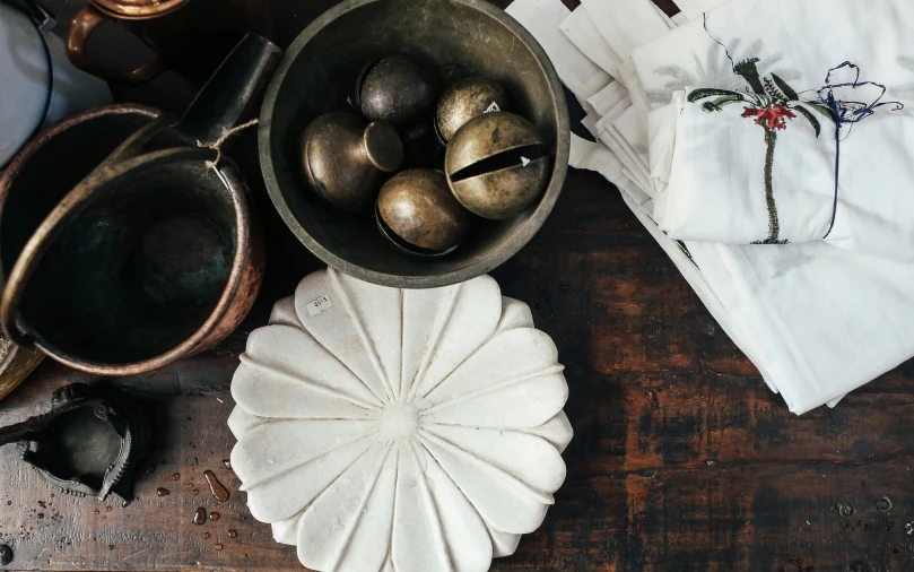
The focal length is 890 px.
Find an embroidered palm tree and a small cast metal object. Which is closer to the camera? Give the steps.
Embroidered palm tree: pixel (765, 114), depth ~ 68.9 cm
Small cast metal object: pixel (497, 165), depth ~ 59.9 cm
Compare the depths: 59.9 < 68.9
Answer: small cast metal object
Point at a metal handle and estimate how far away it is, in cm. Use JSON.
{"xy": [229, 91], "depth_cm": 62.3}
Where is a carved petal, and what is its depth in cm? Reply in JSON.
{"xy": [297, 379], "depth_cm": 70.0}
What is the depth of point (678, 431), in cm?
75.6
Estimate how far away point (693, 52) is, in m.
0.706
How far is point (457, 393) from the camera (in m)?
0.709
